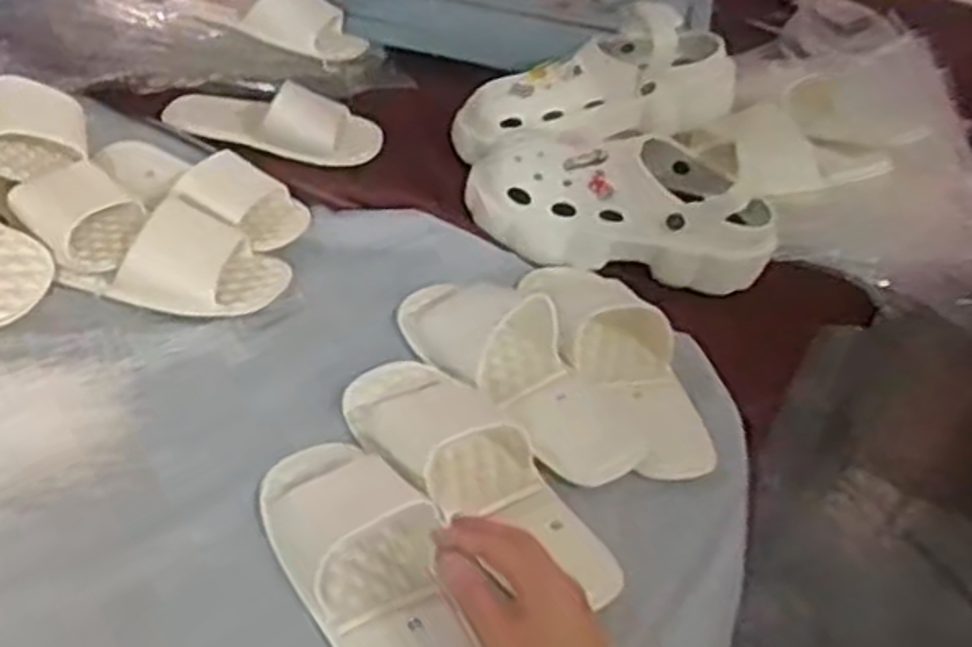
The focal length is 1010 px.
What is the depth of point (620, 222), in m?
0.861
